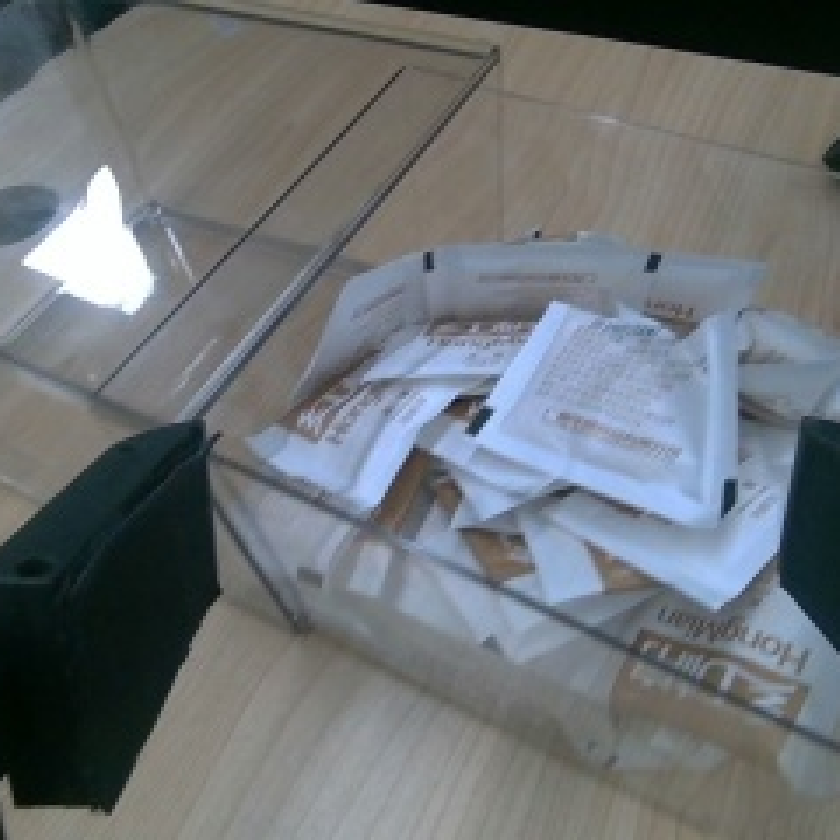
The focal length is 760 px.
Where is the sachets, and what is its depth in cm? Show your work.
Position in the image: (603, 400)
Edge pixels: (592, 489), (652, 324)
Span in pixels = √((652 - 592)² + (489 - 324)²) = 176 px
Real span ≈ 4.5 cm
Depth = focal length · real span / span in pixels = 760 · 4.5 / 176 = 19.4 cm
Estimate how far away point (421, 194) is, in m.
0.213
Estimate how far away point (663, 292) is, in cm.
23.0
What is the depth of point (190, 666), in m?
0.233
